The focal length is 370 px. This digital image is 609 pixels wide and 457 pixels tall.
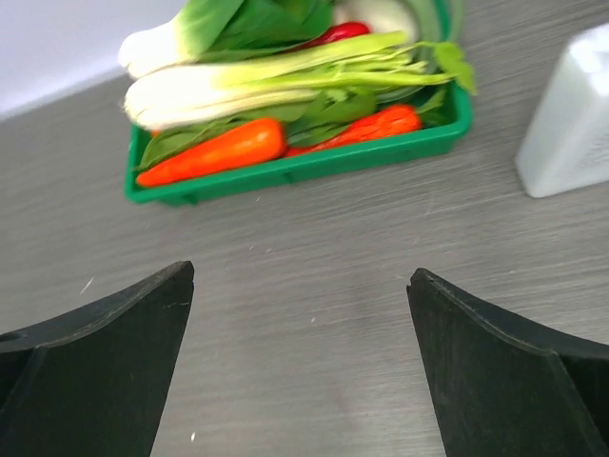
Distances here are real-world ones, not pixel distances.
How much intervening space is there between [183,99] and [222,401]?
12.17 inches

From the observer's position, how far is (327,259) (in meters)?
0.388

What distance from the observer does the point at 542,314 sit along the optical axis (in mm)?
314

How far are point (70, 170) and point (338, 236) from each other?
0.427 meters

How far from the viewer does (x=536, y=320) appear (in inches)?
12.40

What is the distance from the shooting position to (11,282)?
1.715ft

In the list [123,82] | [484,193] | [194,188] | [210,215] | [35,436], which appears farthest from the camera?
[123,82]

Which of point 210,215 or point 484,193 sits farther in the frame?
point 210,215

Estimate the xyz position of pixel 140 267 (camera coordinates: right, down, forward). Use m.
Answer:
(-0.205, 0.048, 0.460)

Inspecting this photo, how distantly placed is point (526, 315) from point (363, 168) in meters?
0.207

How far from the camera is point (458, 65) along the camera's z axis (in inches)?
12.68

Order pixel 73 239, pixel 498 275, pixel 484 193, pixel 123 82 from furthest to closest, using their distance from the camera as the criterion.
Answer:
1. pixel 123 82
2. pixel 73 239
3. pixel 484 193
4. pixel 498 275

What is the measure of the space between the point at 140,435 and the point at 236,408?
297 mm

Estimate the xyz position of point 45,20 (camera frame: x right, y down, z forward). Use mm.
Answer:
(-361, -287, 511)

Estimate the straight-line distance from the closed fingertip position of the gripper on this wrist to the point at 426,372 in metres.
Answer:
0.059

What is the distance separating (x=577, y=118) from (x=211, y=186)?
1.020 ft

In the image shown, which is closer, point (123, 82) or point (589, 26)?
point (589, 26)

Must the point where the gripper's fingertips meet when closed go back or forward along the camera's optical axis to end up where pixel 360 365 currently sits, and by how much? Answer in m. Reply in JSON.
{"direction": "forward", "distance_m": 0.199}

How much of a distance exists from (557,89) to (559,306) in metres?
0.178

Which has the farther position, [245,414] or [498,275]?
[245,414]

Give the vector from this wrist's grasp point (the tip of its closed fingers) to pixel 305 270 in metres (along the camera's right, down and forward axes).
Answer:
(0.003, 0.027, 0.243)

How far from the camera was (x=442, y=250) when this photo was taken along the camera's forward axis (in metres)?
0.355

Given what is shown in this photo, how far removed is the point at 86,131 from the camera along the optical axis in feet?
1.856

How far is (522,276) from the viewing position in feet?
1.074

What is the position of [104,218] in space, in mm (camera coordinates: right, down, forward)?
(-274, -13, 502)

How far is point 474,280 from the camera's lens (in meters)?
0.339

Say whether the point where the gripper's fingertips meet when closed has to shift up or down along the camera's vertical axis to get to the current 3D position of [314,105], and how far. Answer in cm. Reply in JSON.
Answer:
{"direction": "up", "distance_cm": 13.6}
